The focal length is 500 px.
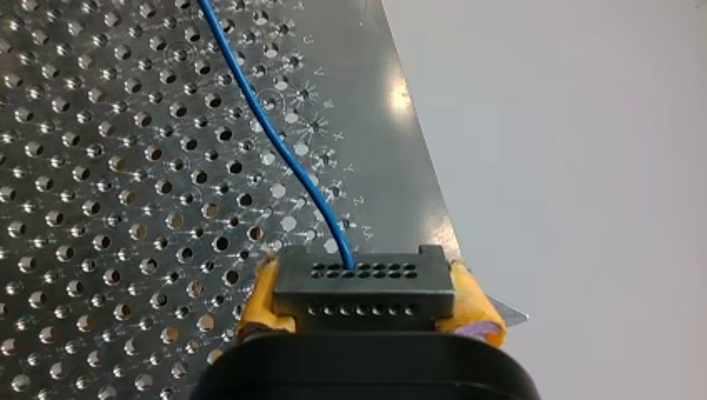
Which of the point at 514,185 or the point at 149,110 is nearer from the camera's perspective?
the point at 149,110

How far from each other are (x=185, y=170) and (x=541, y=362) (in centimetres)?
24.4

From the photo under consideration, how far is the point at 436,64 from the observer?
0.315m

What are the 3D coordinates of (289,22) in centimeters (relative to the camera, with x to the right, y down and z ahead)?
(-3.9, -11.3, 29.6)

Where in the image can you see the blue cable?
(272,132)

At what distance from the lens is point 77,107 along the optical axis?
0.918 feet

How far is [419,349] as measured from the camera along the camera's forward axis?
0.078 m

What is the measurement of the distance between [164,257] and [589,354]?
0.870 feet

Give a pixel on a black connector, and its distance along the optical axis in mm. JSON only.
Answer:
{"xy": [362, 289], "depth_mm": 105}

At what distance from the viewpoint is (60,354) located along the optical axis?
27.1cm

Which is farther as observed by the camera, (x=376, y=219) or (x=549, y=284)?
(x=549, y=284)

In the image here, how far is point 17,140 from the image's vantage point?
27.6 centimetres

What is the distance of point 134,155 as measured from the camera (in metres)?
0.281

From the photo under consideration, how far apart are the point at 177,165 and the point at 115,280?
0.236 ft

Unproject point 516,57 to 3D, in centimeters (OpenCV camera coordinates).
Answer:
(10.2, -10.0, 32.1)

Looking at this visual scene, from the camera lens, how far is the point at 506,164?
318 millimetres

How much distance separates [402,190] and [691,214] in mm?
195

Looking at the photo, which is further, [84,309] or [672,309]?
[672,309]

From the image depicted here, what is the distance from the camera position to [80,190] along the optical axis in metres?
0.277
